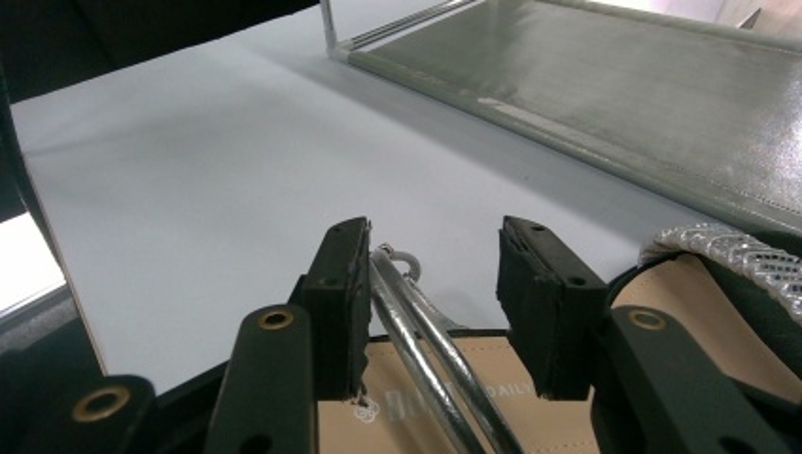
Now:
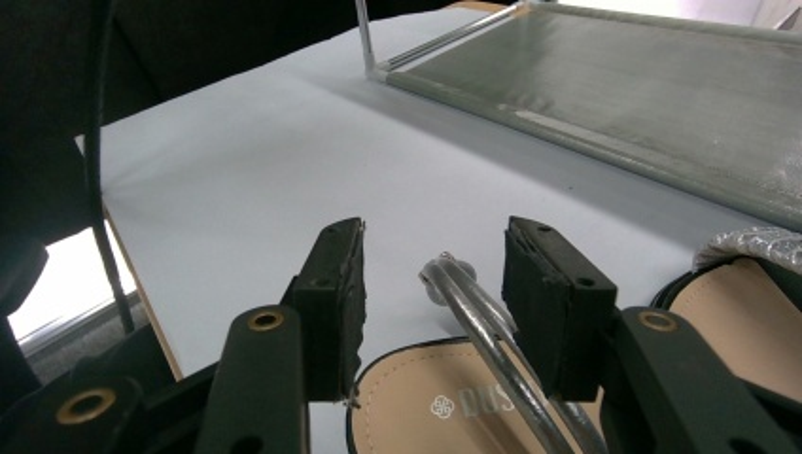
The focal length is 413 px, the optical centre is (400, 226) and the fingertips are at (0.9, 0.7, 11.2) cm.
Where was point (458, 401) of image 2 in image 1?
[384, 404]
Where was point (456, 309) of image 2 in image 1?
[380, 306]
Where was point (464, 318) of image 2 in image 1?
[387, 316]
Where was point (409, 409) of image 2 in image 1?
[332, 413]
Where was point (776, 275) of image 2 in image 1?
[715, 271]
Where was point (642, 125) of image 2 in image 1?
[600, 117]
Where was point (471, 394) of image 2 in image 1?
[397, 396]
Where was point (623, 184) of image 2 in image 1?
[578, 176]
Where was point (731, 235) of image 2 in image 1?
[675, 231]
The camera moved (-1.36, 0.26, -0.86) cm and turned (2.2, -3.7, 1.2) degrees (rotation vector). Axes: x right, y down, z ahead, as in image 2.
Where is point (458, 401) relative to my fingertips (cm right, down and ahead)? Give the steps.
Match in image 1: (384, 404)
Lens distortion: small
With the camera's turn undone = (384, 404) rotated by (-2.2, 3.7, -1.2) degrees = (415, 423)
Disparity in x = 415 - 458 = -43 px
Pixels from centre = 415 - 400 = 15 px
Depth = (focal length * move right - pixels from centre * move ahead) / disparity = (413 * (-1.36) - 15 * (-0.86)) / (-43) = (-561.68 - (-12.9)) / (-43) = -548.78 / (-43) = 12.8 cm
Right of the camera = (x - centre x) * depth / focal length = (458 - 400) * 12.8 / 413 = 1.8 cm
Down from the camera = (y - centre y) * depth / focal length = (401 - 226) * 12.8 / 413 = 5.4 cm
Offset = (right, down, depth) - fingertips = (1.8, 5.4, 12.8) - (0.9, 0.7, 11.2) = (0.9, 4.7, 1.6) cm
Would the fingertips close on that exact spot? no
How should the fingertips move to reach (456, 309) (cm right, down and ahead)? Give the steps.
Match in image 1: (380, 306)
Lens distortion: small
With the camera's turn undone = (380, 306) rotated by (-2.2, 3.7, -1.2) degrees = (408, 323)
Disparity in x = 408 - 456 = -48 px
Pixels from centre = 408 - 400 = 8 px
Depth = (focal length * move right - pixels from centre * move ahead) / disparity = (413 * (-1.36) - 8 * (-0.86)) / (-48) = (-561.68 - (-6.88)) / (-48) = -554.8 / (-48) = 11.6 cm
Right of the camera = (x - centre x) * depth / focal length = (456 - 400) * 11.6 / 413 = 1.6 cm
Down from the camera = (y - centre y) * depth / focal length = (309 - 226) * 11.6 / 413 = 2.3 cm
Offset = (right, down, depth) - fingertips = (1.6, 2.3, 11.6) - (0.9, 0.7, 11.2) = (0.7, 1.6, 0.4) cm
Would the fingertips close on that exact spot? maybe
